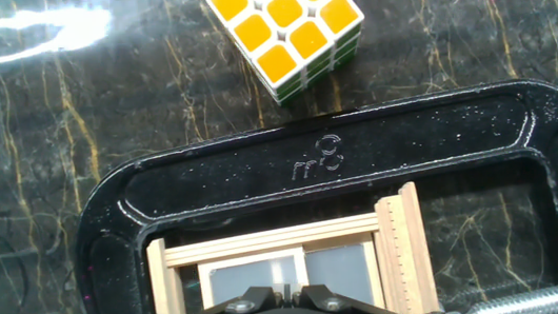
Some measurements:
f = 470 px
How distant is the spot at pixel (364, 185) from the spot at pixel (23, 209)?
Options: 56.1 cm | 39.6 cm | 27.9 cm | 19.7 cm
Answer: 19.7 cm
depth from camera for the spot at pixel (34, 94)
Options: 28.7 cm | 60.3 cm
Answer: 28.7 cm
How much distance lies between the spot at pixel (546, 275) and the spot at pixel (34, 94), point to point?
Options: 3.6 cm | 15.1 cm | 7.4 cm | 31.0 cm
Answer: 31.0 cm
